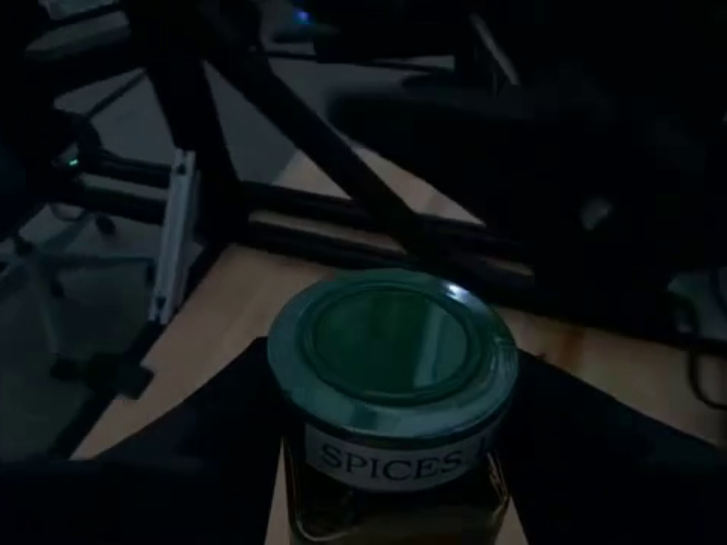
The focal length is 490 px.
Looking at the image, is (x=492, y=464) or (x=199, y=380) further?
(x=199, y=380)

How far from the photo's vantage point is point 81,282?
1.601 m

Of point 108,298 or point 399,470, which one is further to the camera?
point 108,298

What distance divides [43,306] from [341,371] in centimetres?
162.1

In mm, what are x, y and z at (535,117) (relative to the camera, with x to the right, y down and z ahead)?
(52, -47, 152)

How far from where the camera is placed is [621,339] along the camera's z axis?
39.7cm

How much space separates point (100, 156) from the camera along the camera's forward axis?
22.44 inches

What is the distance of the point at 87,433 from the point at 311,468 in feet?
1.210

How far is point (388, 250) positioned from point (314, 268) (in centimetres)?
7.3

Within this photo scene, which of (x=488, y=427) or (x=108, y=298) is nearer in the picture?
(x=488, y=427)

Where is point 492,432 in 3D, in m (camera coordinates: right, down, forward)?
(0.021, 0.025, 0.079)

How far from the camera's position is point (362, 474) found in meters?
0.077

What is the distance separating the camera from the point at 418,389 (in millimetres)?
79

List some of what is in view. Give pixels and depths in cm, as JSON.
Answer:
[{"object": "green-lidded jar", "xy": [393, 397], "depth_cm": 7.8}]

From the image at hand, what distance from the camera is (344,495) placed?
0.082m

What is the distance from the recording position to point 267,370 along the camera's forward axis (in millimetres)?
87

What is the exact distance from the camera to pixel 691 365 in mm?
375
